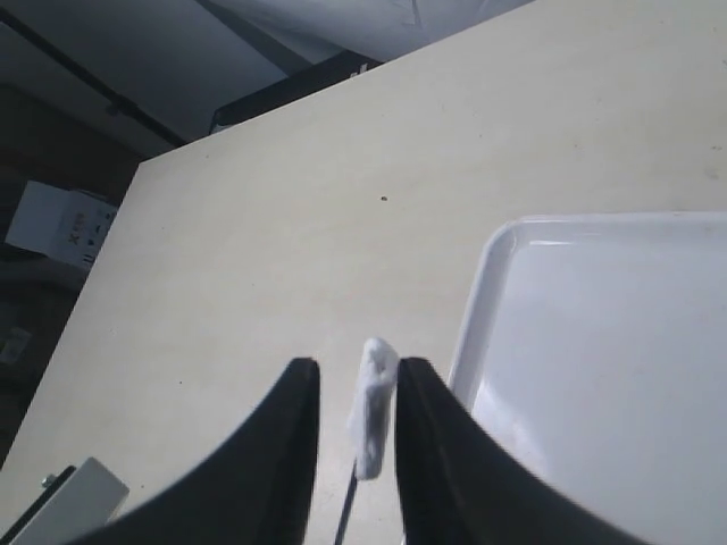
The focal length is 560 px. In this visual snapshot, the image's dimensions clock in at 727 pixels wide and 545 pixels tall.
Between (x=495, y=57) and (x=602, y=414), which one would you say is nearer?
(x=602, y=414)

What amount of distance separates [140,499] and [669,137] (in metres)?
0.574

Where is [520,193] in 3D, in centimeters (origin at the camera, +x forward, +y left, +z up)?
(41.7, -11.9, 4.1)

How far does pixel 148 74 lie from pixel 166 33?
8.82 inches

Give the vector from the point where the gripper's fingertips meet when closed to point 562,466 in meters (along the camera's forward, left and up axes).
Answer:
(0.190, -0.111, -0.088)

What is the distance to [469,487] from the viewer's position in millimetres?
71

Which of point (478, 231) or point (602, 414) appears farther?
point (478, 231)

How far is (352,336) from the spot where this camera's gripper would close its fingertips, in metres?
0.352

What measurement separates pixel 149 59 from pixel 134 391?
99.3 centimetres

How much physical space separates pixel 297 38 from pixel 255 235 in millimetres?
613

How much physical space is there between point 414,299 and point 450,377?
0.082 m

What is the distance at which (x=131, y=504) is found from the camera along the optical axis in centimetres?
58.3

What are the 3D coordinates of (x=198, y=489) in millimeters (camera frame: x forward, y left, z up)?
(70, 20, -30)

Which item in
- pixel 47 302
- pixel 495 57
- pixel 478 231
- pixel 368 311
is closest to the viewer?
pixel 478 231

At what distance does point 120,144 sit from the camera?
2.032m

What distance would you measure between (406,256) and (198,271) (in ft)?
1.137

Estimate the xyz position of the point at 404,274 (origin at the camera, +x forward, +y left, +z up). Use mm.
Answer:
(461, -36, -21)

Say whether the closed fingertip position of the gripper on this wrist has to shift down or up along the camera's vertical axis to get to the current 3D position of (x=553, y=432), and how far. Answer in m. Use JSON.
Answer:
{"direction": "down", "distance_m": 0.073}

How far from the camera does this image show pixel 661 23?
1.309 feet

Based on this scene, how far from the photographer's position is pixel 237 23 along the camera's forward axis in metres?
1.164

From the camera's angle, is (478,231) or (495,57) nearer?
(478,231)

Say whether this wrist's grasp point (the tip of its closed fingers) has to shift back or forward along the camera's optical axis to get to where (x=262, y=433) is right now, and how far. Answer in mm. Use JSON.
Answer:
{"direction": "back", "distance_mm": 35}

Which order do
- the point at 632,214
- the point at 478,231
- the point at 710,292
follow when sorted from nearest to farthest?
the point at 710,292 < the point at 632,214 < the point at 478,231

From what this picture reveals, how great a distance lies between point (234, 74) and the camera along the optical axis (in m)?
1.342

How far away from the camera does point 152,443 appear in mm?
607

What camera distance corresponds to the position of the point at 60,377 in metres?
0.866

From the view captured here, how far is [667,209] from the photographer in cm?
33.6
